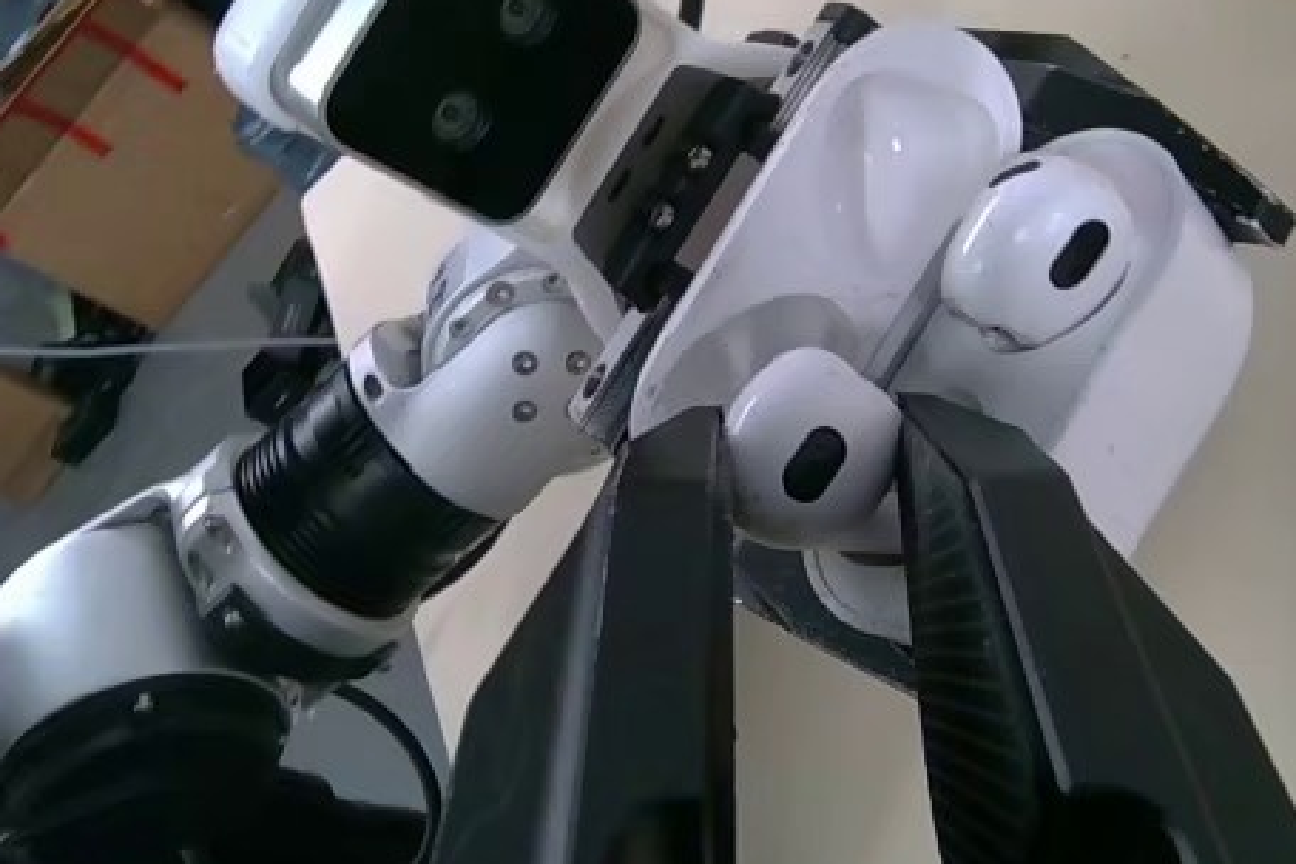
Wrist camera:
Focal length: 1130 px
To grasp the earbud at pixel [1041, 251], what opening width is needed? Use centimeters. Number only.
1.9
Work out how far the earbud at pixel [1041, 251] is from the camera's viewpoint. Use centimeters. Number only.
11.1
